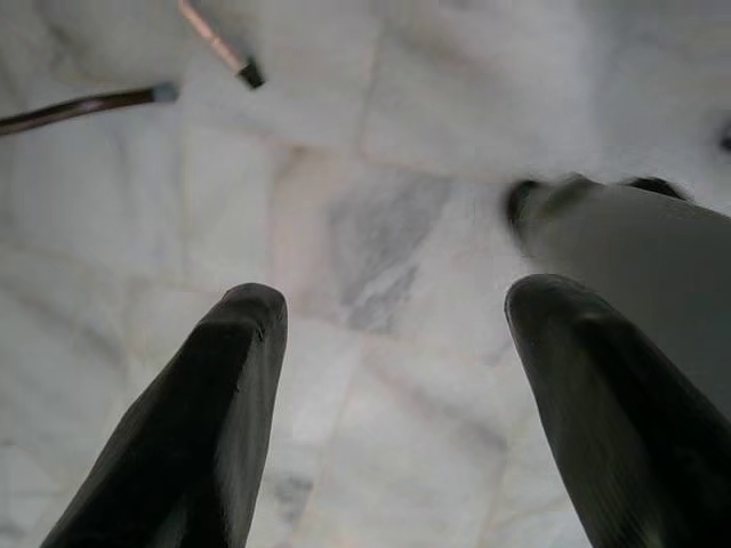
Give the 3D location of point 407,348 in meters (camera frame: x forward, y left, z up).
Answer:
(0.705, -0.051, -0.120)

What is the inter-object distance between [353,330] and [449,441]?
233mm

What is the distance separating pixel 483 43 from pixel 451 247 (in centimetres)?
25.8

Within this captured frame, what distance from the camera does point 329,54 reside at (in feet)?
2.02

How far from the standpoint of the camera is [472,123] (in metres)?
0.60

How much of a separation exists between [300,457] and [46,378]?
547mm

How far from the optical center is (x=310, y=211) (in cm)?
67.9

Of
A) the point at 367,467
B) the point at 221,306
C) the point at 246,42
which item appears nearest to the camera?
the point at 221,306

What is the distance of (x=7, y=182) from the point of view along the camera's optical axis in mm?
864

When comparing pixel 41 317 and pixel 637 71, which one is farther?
pixel 41 317

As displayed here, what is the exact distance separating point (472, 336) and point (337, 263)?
223 mm

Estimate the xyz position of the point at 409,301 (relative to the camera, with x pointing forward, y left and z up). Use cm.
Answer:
(68.2, -5.3, -4.7)

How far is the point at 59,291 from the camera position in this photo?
87.1cm

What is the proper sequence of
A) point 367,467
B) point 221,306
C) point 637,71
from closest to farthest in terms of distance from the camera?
point 221,306, point 637,71, point 367,467

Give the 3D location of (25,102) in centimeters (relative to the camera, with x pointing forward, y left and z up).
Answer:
(83.2, 62.6, 30.0)

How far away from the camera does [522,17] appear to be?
55.5 cm

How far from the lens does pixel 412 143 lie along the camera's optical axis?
620 mm

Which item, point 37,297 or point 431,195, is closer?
point 431,195

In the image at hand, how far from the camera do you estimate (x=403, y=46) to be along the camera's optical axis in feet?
1.95

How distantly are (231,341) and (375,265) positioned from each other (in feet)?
2.00

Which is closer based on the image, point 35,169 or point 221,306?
point 221,306

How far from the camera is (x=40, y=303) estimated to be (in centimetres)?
88.5

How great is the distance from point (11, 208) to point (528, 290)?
105.6 centimetres
